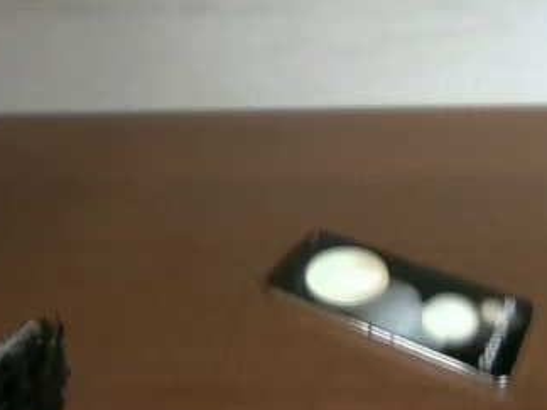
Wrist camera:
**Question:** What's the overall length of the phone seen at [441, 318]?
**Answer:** End to end, the phone seen at [441, 318] spans about 169 millimetres.

